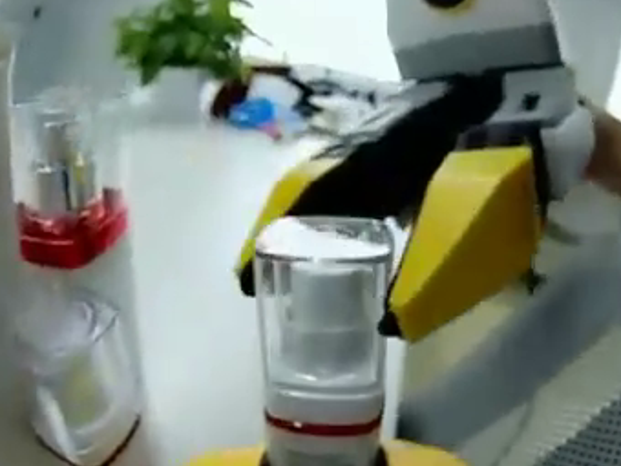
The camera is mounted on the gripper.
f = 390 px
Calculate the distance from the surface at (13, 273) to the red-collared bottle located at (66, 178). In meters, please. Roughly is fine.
Looks like 0.03 meters.
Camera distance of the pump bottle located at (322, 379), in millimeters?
Approximately 81 millimeters.
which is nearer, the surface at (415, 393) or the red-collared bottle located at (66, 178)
The red-collared bottle located at (66, 178), I think.
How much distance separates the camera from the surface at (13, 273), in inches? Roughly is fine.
I'd say 3 inches.
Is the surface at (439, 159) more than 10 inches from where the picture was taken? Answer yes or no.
No
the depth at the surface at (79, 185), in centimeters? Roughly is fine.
It's 10 centimeters away.
